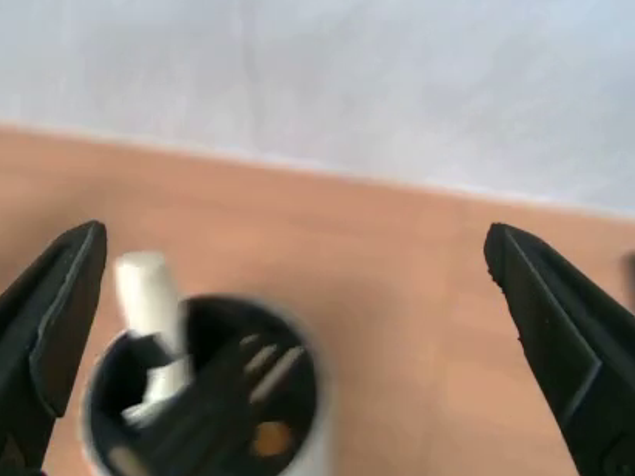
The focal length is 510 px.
Which lies at a shorter distance from the camera: the spot at pixel (387,461) or the spot at pixel (285,258)?
the spot at pixel (387,461)
How far is the spot at pixel (473,441) to the spot at pixel (285,258) (centimeters)? Roughly is fine.
32cm
Give me the range from the camera to the spot at pixel (473,441). Answer in centimeters. Roughly is fine.
50cm
Tell me how far into the scene the spot at pixel (170,139) sits, measured from the camera. Answer in centimeters. Roughly is fine.
82cm
how far between the spot at pixel (397,96) and the spot at pixel (170,139)
Answer in centimeters. Roughly is fine.
38cm
I'd like to know the distance between the spot at pixel (624,246) and the spot at pixel (387,461). Answer in centimeters. Roughly is fine.
43cm
What depth does the camera see the spot at pixel (397,96) at (centimeters)? Roughly is fine.
66cm
